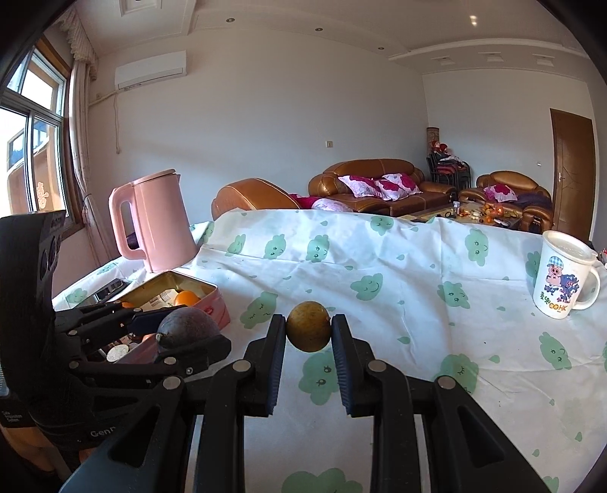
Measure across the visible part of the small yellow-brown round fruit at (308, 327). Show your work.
Actual size: about 2.7 cm
Endpoints: (305, 301), (311, 352)
Size in the image = sqrt((311 - 305)^2 + (352 - 301)^2) = 51 px
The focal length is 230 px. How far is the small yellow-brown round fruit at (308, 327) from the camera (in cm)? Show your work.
Depth = focal length * actual size / size in the image = 230 * 2.7 / 51 = 12.2 cm
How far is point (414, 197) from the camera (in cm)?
259.7
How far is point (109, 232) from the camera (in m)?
1.63
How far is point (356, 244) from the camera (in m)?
0.40
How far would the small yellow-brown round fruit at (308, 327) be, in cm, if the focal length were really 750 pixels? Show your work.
Depth = focal length * actual size / size in the image = 750 * 2.7 / 51 = 39.7 cm
